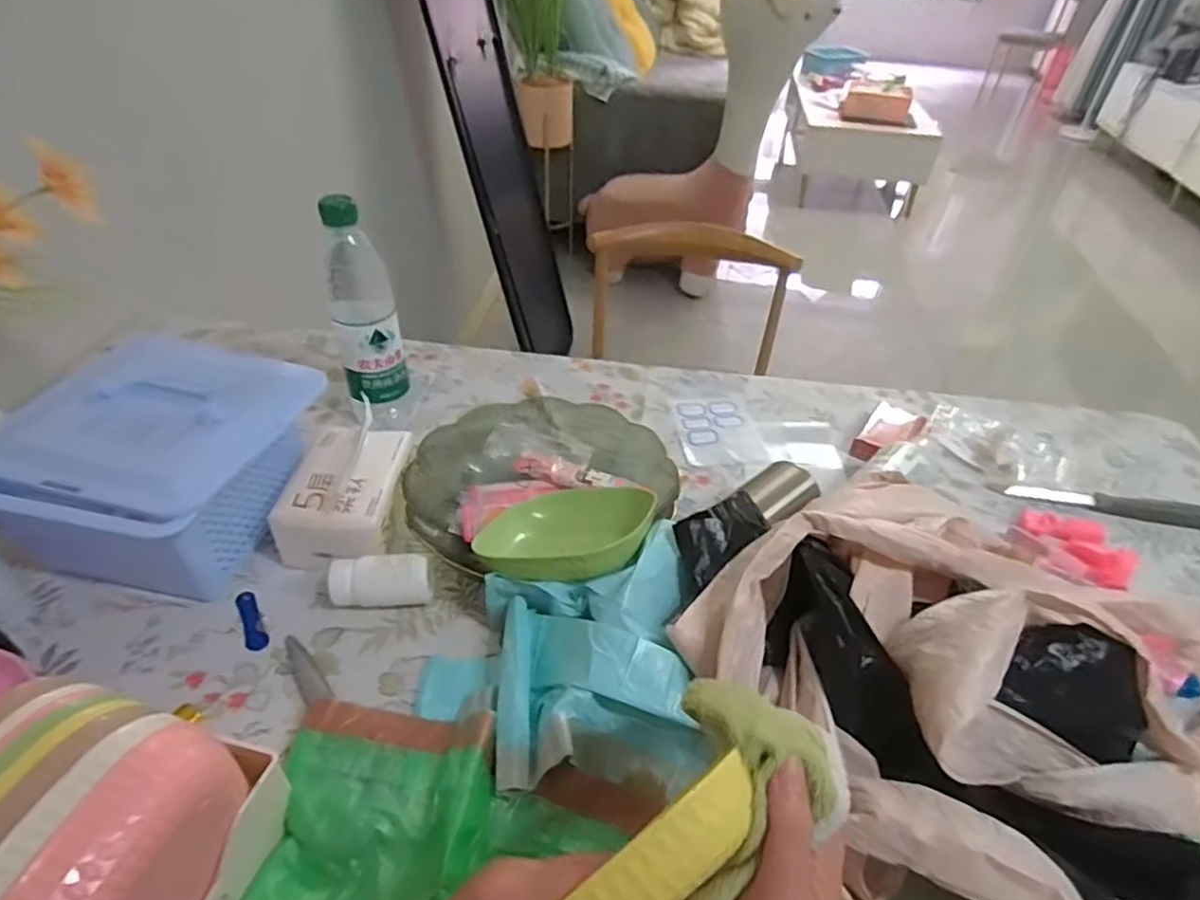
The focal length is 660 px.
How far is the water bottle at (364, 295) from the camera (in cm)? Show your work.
Endpoints: (339, 193), (385, 426)
Physical span: about 23.0 cm
Span in the image = sqrt((385 - 339)^2 + (426 - 193)^2) = 237 px
Depth = focal length * physical span / span in the image = 660 * 23.0 / 237 = 64.1 cm
